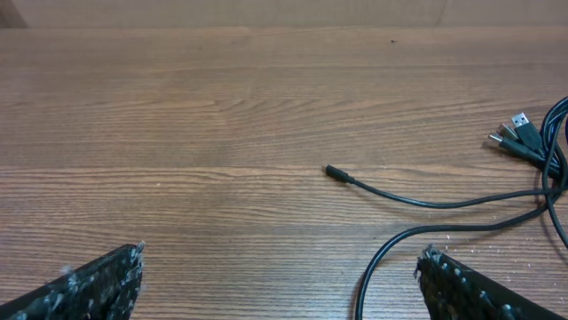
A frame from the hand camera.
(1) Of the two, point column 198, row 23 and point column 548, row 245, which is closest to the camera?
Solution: point column 548, row 245
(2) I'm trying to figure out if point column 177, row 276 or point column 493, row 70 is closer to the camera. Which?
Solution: point column 177, row 276
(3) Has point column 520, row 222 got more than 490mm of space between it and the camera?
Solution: no
